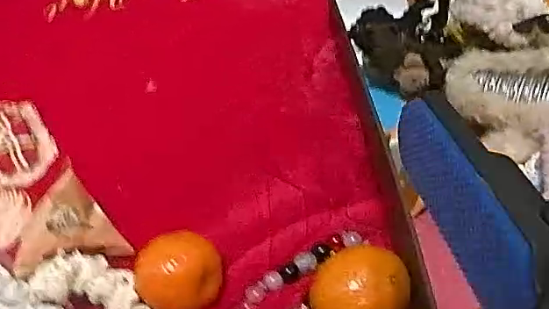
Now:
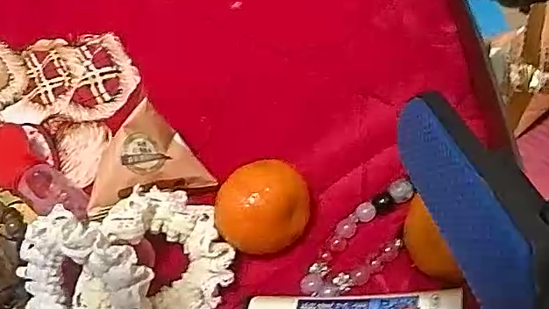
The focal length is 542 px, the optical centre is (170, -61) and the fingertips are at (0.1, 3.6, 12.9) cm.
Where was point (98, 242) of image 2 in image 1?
[30, 300]
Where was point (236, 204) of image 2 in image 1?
[154, 270]
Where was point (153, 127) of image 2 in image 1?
[76, 196]
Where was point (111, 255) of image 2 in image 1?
out of view
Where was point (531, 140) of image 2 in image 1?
[426, 219]
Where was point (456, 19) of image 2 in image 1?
[359, 111]
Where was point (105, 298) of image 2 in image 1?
out of view
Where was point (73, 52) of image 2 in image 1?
out of view
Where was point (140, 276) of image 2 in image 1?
out of view
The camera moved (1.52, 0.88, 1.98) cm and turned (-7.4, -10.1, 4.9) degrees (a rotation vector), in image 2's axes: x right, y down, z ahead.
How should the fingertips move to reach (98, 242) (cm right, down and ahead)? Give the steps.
Same point in image 1: (30, 300)
Lens distortion: too large to triangulate
Depth by eye ≈ 17.3 cm
Right of the camera ≈ -2.6 cm
Down from the camera ≈ 11.0 cm
From the fingertips = (right, down, depth) - fingertips = (-2.6, 11.0, 17.3) - (0.1, 3.6, 12.9) = (-2.7, 7.4, 4.4) cm
Is that point where the fingertips would close? no
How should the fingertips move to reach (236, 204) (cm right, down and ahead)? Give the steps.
Same point in image 1: (154, 270)
Lens distortion: too large to triangulate
Depth by eye ≈ 18.8 cm
Right of the camera ≈ 2.5 cm
Down from the camera ≈ 10.1 cm
From the fingertips = (right, down, depth) - fingertips = (2.5, 10.1, 18.8) - (0.1, 3.6, 12.9) = (2.4, 6.5, 5.9) cm
Is that point where the fingertips would close? no
